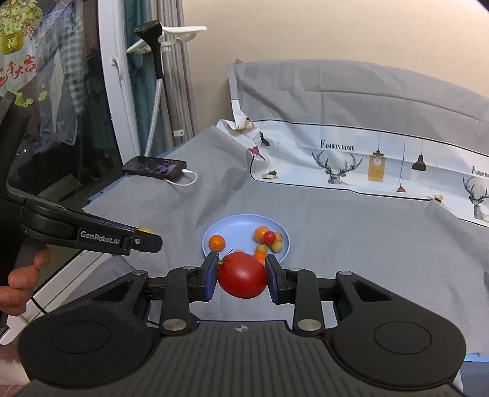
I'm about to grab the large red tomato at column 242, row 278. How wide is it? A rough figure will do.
Looks like 1 inch.
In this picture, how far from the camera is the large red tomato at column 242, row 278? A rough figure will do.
5 inches from the camera.
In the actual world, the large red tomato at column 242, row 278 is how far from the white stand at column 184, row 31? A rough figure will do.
I get 36 inches.
